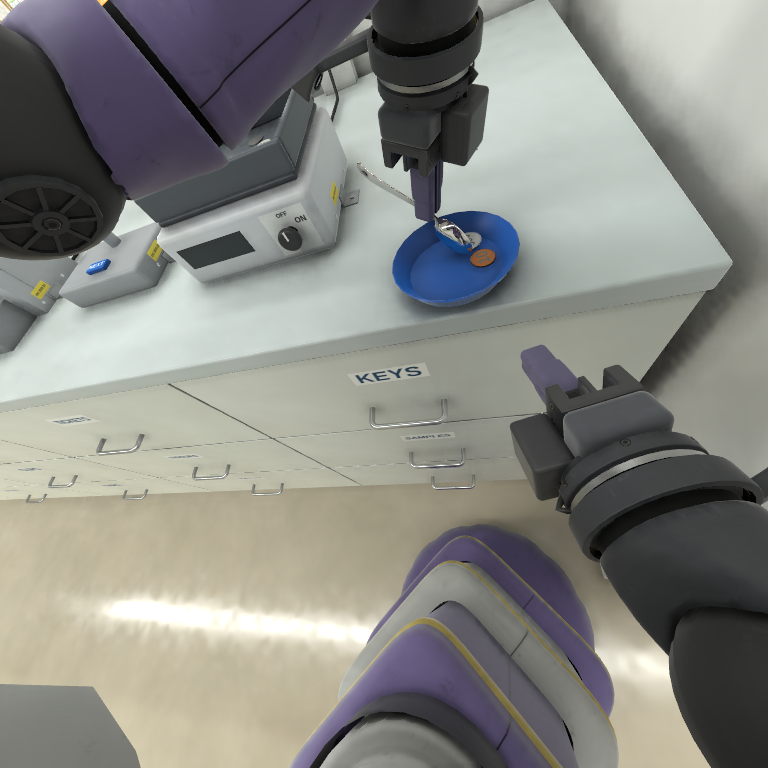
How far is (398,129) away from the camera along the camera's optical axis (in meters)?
0.219

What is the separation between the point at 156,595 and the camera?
1.200 m

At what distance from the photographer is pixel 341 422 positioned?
550mm

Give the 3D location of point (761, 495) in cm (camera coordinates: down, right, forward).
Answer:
(4.3, 14.5, 12.3)

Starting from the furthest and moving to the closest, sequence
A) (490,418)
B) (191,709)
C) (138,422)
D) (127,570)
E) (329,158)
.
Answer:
1. (127,570)
2. (191,709)
3. (138,422)
4. (490,418)
5. (329,158)

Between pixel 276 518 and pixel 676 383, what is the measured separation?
120.7 cm

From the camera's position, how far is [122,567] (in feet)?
4.289

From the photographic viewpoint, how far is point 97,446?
720mm

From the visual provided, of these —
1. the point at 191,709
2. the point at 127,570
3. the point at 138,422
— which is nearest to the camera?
the point at 138,422

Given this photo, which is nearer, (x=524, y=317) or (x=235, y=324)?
(x=524, y=317)

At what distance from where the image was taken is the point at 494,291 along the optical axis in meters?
0.294

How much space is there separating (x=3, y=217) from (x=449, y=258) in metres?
0.303

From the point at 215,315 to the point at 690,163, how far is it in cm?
55.9

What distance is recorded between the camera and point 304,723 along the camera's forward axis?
2.882ft

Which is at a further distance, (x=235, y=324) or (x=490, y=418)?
(x=490, y=418)

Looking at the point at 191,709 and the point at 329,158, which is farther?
the point at 191,709

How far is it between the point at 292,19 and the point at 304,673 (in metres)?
1.292

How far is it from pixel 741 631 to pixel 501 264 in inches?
10.98

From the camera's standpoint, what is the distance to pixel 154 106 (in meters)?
0.127

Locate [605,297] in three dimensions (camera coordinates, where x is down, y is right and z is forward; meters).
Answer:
(-0.073, 0.187, 0.270)

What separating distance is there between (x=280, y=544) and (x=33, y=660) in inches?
43.93

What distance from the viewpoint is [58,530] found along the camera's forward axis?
59.90 inches

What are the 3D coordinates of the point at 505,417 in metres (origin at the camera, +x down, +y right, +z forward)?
(0.054, 0.194, 0.512)
